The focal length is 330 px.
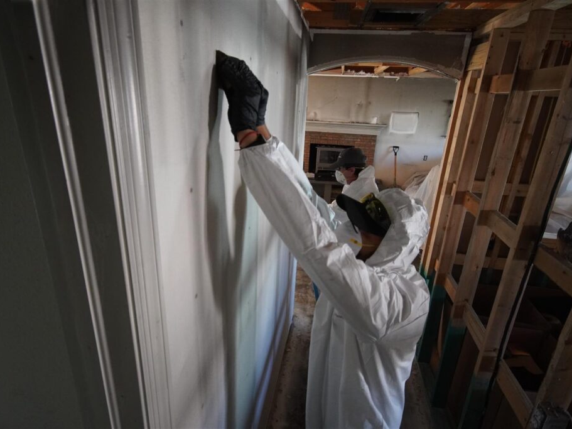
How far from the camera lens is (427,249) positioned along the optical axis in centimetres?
263

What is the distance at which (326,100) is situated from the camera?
6270mm

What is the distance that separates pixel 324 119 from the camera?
251 inches

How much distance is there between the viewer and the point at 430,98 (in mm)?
6095

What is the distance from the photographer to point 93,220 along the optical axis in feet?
1.43

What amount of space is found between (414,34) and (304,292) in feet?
7.91

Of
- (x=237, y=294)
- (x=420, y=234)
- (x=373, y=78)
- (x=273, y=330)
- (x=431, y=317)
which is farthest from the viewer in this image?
(x=373, y=78)

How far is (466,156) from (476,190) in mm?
310

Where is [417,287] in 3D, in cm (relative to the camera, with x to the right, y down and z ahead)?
(49, 27, 121)

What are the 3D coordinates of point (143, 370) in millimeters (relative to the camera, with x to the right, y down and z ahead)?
(-233, 255, 534)

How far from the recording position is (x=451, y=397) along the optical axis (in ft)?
6.86

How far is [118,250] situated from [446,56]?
2.53 m

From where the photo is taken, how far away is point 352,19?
2.08m

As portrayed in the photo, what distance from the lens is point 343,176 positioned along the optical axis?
81.6 inches

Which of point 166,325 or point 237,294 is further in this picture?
point 237,294

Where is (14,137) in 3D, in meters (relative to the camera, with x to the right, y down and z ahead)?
(-0.36, -0.10, 0.43)

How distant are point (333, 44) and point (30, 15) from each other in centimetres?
230

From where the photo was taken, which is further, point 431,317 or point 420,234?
point 431,317

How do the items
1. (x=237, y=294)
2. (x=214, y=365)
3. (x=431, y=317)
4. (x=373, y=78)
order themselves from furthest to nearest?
(x=373, y=78) → (x=431, y=317) → (x=237, y=294) → (x=214, y=365)

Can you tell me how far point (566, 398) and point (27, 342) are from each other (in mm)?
1557

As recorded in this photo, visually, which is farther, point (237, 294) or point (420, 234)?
point (420, 234)

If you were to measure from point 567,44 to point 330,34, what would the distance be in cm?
170

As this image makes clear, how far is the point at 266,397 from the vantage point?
1.92 metres
